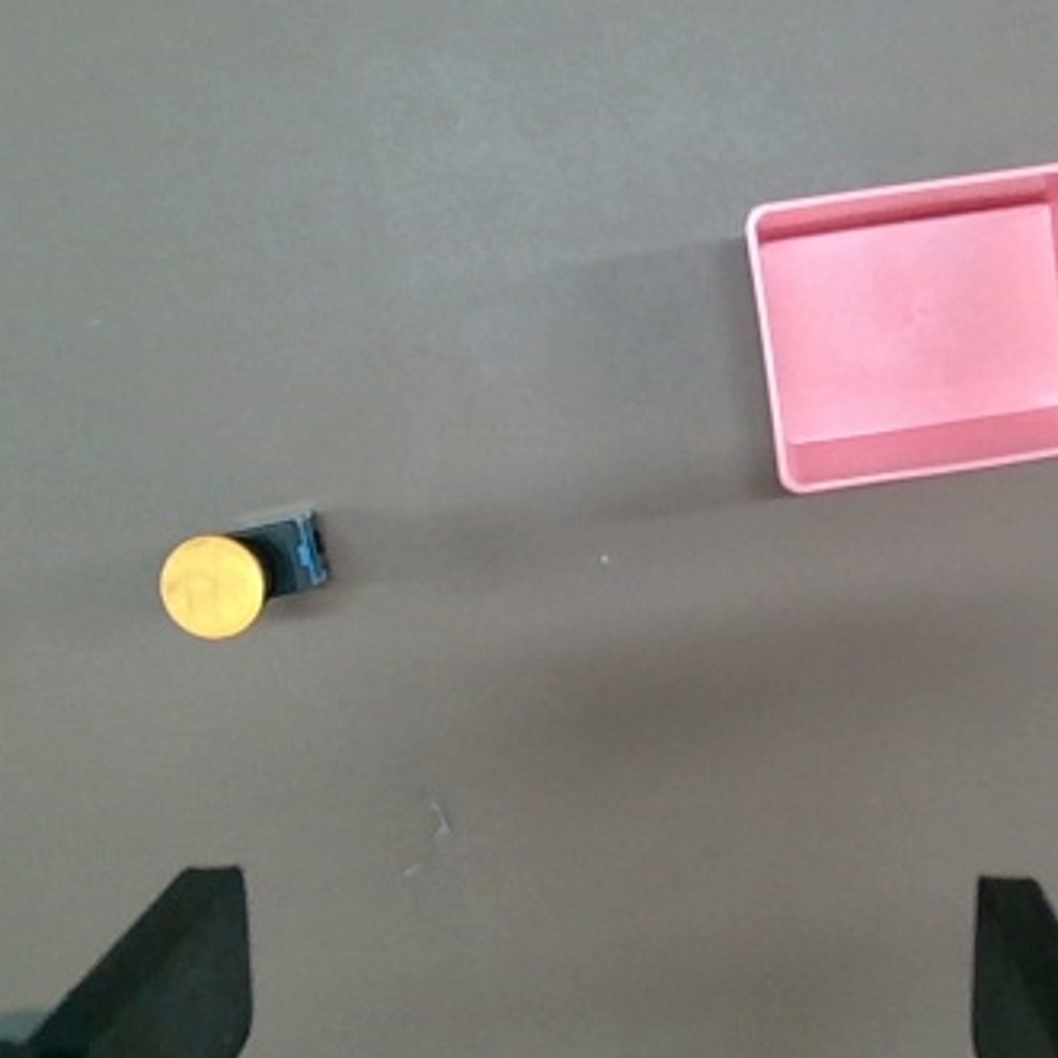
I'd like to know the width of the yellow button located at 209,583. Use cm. approximately 3.9cm
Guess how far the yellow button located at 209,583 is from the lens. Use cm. approximately 45.5cm
